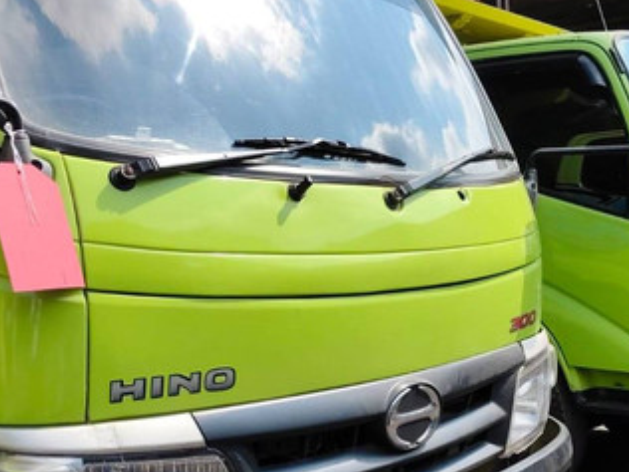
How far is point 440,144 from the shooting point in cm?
260

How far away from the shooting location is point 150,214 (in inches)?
70.3

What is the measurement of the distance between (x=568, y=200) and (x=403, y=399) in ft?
7.43

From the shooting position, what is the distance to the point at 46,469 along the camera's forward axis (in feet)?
5.41

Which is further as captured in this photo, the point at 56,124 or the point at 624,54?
the point at 624,54

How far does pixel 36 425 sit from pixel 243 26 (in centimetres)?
107

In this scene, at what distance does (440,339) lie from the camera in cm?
219

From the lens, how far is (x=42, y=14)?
1.97 m

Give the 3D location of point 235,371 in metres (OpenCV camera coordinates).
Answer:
(-0.15, 0.26, 1.81)

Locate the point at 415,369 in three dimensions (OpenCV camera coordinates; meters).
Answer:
(0.23, 0.30, 2.11)

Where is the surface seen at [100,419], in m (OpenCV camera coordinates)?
(-0.37, 0.32, 1.69)

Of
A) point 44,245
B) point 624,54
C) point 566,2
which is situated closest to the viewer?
point 44,245

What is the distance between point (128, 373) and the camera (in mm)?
1704

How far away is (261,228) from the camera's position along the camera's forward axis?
1900 millimetres

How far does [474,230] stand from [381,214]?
0.36m

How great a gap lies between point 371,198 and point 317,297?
0.33m

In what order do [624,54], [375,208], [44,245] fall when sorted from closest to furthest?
[44,245], [375,208], [624,54]

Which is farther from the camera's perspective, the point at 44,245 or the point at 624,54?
the point at 624,54

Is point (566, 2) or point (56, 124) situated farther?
point (566, 2)

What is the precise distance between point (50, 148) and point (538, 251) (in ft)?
4.98

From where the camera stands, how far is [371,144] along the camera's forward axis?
2367 millimetres

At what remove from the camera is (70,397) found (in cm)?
166

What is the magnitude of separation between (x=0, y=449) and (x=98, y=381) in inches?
7.4
